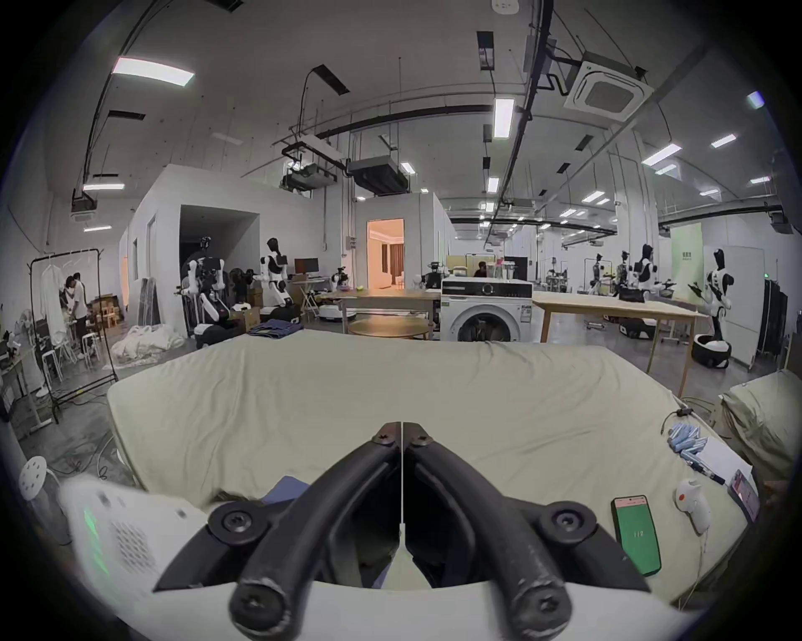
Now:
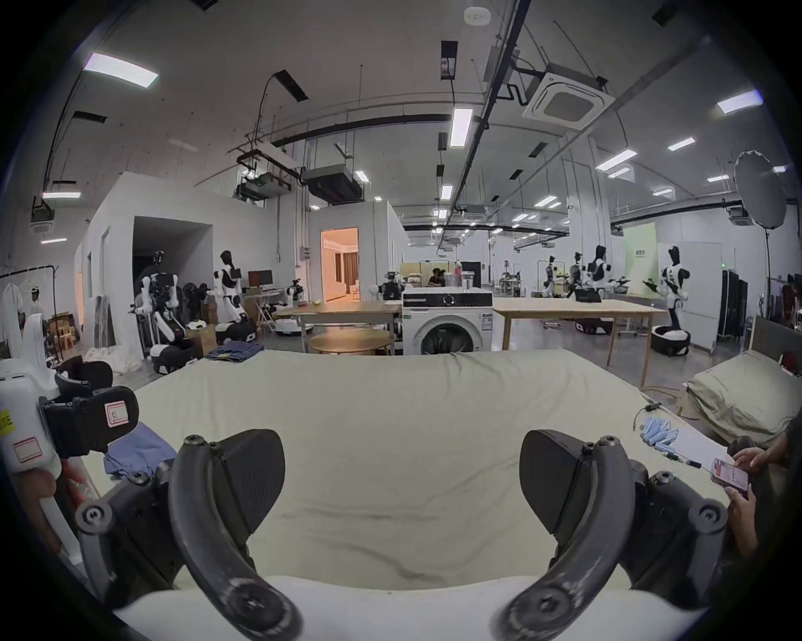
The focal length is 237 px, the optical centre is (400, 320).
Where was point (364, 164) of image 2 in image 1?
[410, 156]
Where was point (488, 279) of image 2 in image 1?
[535, 276]
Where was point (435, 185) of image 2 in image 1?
[481, 178]
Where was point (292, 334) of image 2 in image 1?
[335, 320]
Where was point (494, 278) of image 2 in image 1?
[541, 276]
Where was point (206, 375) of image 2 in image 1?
[244, 348]
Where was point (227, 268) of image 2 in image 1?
[273, 255]
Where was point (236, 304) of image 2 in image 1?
[281, 289]
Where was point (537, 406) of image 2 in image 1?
[564, 397]
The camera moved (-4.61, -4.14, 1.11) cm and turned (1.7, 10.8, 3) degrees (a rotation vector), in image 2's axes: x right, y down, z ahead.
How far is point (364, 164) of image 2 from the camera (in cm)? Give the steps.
In image 1: (410, 156)
Lens distortion: too large to triangulate
Estimated depth ≈ 703.3 cm
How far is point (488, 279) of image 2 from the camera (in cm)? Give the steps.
In image 1: (535, 276)
Lens distortion: too large to triangulate
Estimated depth ≈ 761.7 cm
